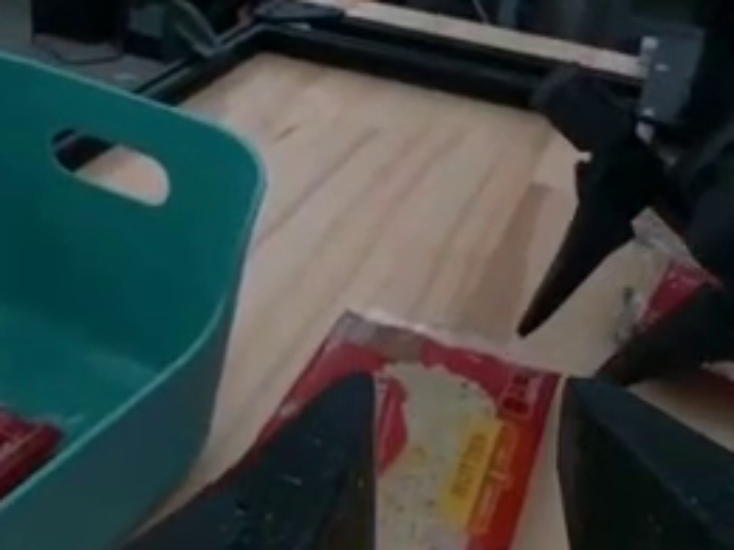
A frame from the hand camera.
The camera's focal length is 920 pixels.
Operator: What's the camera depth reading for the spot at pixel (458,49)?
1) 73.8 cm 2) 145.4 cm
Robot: 1)
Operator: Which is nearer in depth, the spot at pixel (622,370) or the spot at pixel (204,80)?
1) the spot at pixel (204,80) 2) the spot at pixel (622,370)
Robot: 2)
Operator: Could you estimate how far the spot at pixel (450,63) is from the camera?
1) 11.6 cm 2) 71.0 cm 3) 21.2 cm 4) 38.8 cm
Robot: 2)
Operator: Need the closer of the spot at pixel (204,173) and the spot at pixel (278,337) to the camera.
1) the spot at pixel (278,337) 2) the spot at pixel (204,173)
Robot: 2)
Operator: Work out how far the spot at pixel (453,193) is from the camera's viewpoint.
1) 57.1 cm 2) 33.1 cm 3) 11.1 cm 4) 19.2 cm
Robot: 1)
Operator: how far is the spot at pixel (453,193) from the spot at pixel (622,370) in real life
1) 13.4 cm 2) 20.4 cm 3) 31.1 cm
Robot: 2)
